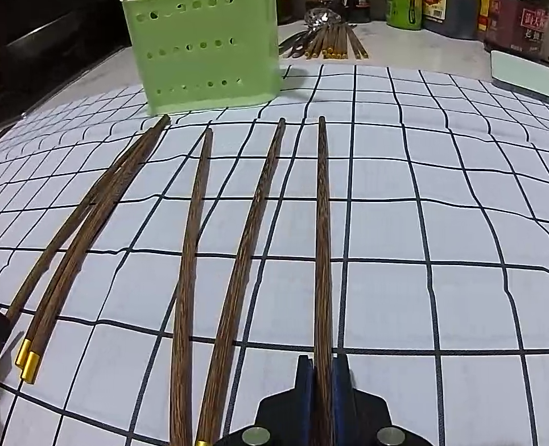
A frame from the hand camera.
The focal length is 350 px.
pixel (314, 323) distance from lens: 140 mm
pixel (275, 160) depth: 237 mm
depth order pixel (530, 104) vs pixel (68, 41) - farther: pixel (68, 41)
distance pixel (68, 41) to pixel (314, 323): 863 mm
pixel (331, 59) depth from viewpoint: 428 mm
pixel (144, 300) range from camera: 160 mm
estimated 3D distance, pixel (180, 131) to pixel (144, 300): 177 mm
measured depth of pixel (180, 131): 292 mm
